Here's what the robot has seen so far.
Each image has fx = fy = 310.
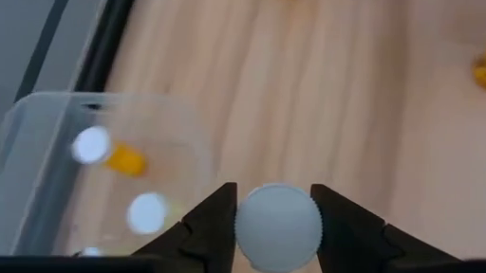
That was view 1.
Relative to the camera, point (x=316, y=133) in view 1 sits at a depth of twenty-five centimetres.
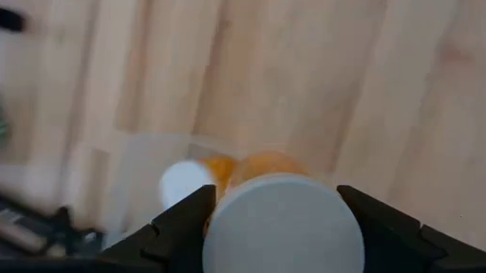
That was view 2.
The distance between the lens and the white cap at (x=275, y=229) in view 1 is nine centimetres.
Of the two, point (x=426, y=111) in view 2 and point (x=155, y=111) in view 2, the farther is point (x=155, y=111) in view 2.
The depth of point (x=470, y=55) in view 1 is twenty-five centimetres.
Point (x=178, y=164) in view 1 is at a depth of twenty-six centimetres.
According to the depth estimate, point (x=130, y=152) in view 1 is twenty-five centimetres from the camera.
